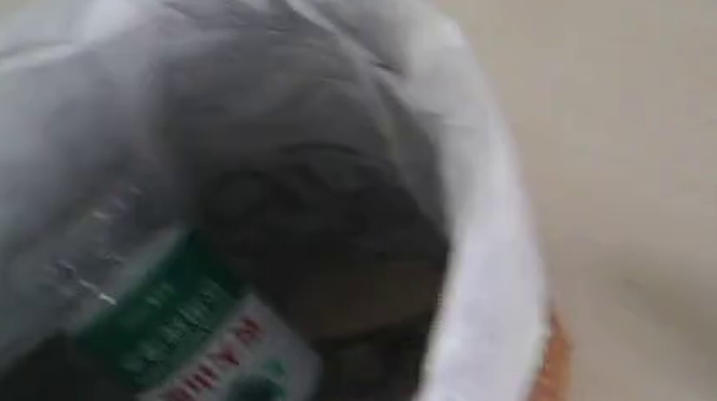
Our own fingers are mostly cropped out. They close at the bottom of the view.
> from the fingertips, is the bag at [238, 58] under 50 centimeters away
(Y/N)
Y.
